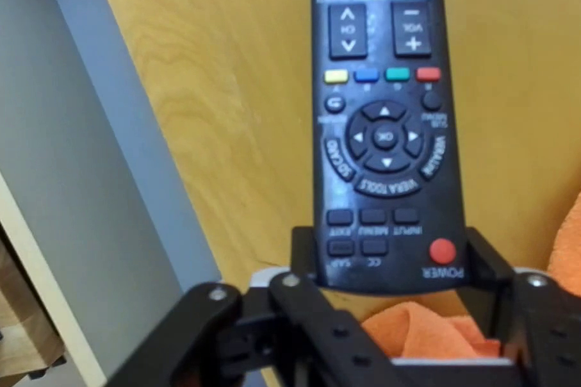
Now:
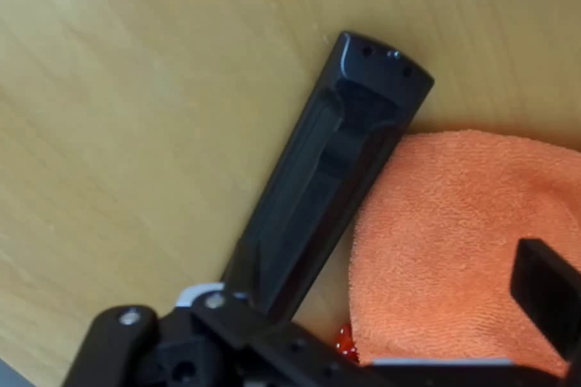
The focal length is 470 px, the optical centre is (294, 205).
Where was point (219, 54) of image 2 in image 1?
out of view
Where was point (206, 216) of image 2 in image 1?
hidden
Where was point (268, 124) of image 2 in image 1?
[531, 72]
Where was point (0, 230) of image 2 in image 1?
[258, 111]
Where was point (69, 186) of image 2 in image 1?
hidden
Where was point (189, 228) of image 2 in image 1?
hidden
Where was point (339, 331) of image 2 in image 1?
hidden
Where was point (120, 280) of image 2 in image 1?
hidden
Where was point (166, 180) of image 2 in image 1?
hidden
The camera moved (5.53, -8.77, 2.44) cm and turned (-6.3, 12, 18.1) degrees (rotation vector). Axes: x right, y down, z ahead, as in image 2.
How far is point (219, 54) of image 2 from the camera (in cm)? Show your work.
In image 1: out of view, so can't triangulate
Depth by eye ≈ 22.1 cm
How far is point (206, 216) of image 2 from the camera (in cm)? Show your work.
In image 1: hidden, so can't triangulate
Depth by eye ≈ 26.3 cm
